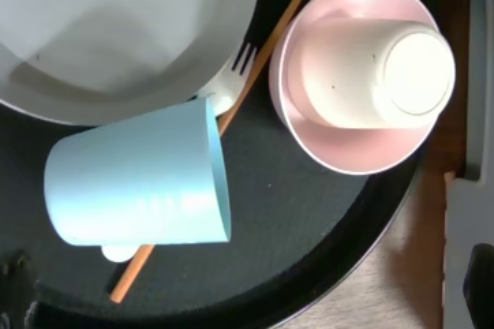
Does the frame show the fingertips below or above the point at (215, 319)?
Above.
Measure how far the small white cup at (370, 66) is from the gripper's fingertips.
16.4 cm.
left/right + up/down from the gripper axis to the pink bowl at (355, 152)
6.5 cm right; 7.4 cm down.
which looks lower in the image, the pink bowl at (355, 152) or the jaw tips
The jaw tips.
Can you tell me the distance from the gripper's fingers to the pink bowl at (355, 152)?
20.0 cm.
